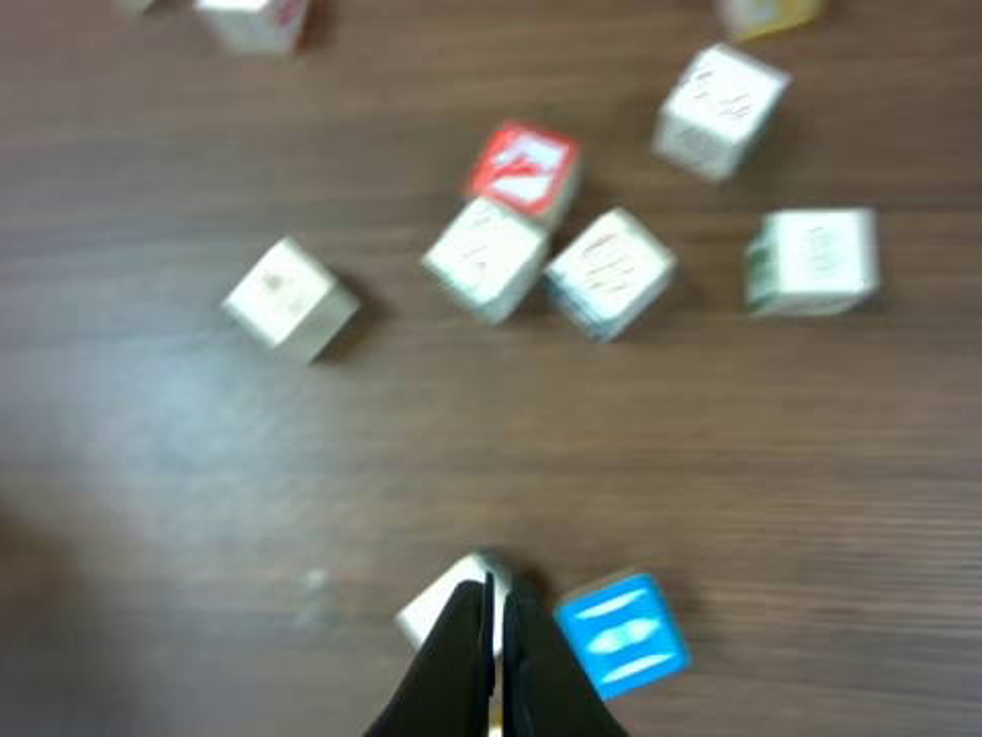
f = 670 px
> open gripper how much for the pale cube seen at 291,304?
Approximately 39 mm.
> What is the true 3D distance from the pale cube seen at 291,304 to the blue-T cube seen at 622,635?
Approximately 158 mm.
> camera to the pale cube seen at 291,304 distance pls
Approximately 239 mm.
